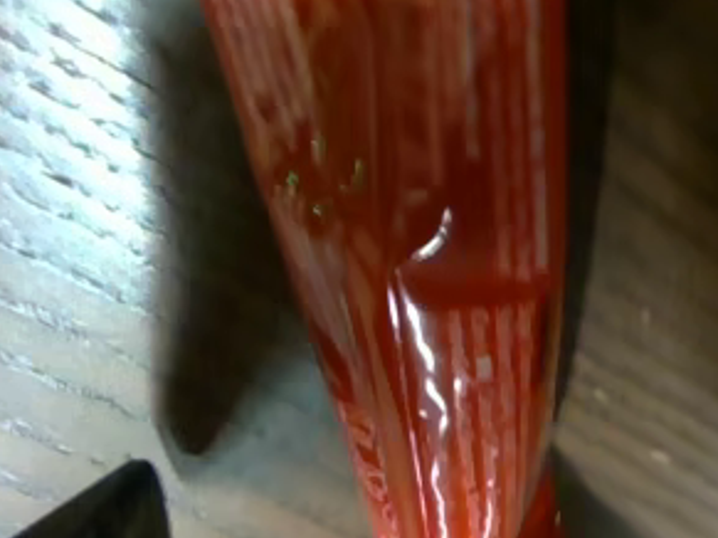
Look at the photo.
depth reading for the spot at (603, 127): 0.072m.
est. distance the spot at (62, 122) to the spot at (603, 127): 0.051m.
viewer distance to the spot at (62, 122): 0.079m.
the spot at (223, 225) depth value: 0.084m.
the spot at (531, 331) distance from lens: 0.071m.
